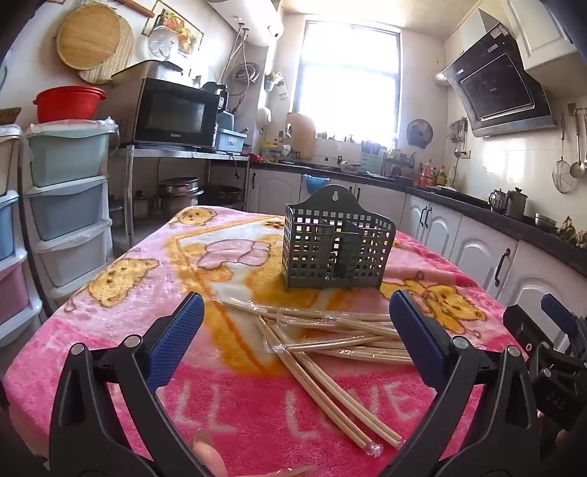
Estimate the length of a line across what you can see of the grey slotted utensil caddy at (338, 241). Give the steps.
True span: about 17.7 cm
Opposite edges: (338, 185), (338, 287)
Span in pixels = 287 - 185 = 102 px
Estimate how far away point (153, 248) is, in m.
0.411
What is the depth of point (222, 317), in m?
0.261
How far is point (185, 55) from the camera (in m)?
1.049
